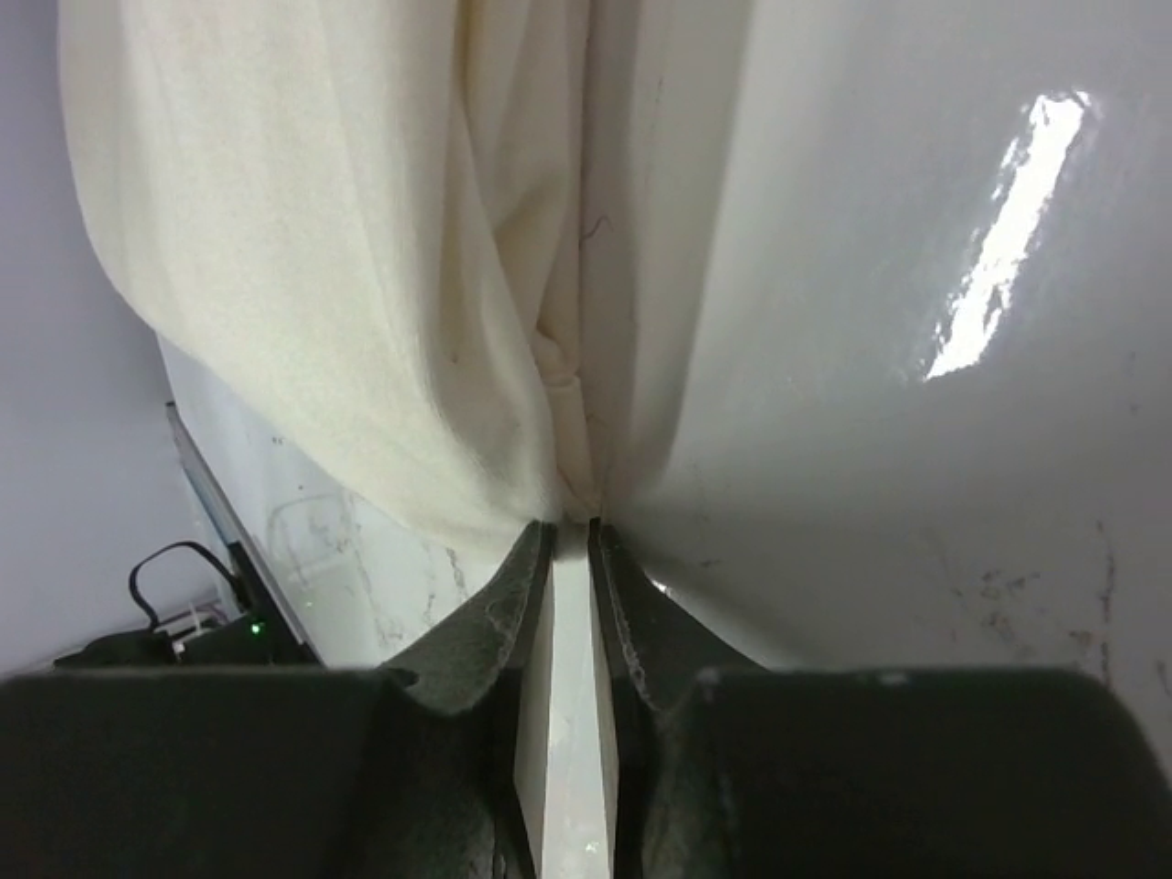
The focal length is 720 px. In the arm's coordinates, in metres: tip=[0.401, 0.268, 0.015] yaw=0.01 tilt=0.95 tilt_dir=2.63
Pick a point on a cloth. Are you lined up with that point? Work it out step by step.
Cloth: at (326, 187)
Where the gripper would land if lowered straight down: (586, 535)
Gap right in the image ≈ -0.030 m
Gap up in the image ≈ 0.069 m
Image right, in the arm's axes = (cos(yaw), sin(yaw)) = (cos(0.01), sin(0.01)) = (1.000, 0.010)
Image up, in the arm's axes = (-sin(yaw), cos(yaw)) = (-0.010, 1.000)
Move = gap right × image right + gap up × image up = -0.030 × (1.000, 0.010) + 0.069 × (-0.010, 1.000) = (-0.031, 0.069) m
Target = tip + move = (0.401, 0.268) + (-0.031, 0.069) = (0.370, 0.337) m
Length of the move = √((-0.031)² + 0.069²) = 0.076 m
Lined up (within 0.02 m)? 0.076 ≥ 0.02, so no
